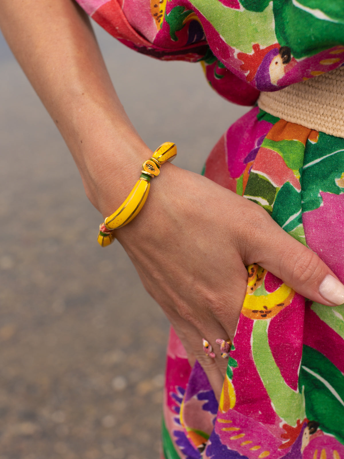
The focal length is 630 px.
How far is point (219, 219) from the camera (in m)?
0.36
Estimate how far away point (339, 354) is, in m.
0.36
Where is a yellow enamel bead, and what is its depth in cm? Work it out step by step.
Pixel: (129, 205)
Endpoints: (110, 229), (150, 179)
Size in the image = √((150 - 110)² + (229 - 179)²) = 64 px
Actual size ≈ 3.7 cm
Distance from the camera = focal length × actual size / size in the image = 630 × 3.7 / 64 = 36.4 cm
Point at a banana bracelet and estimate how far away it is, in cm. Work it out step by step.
Pixel: (136, 194)
Endpoints: (100, 244), (172, 143)
Size in the image = √((172 - 100)² + (244 - 143)²) = 124 px
Actual size ≈ 7.3 cm
Distance from the camera = focal length × actual size / size in the image = 630 × 7.3 / 124 = 37.1 cm
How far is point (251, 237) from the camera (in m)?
0.36
